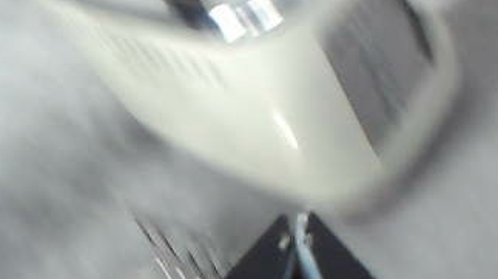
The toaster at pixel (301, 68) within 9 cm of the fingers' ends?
No.

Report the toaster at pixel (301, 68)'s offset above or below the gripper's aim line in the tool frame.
3.6 cm down.

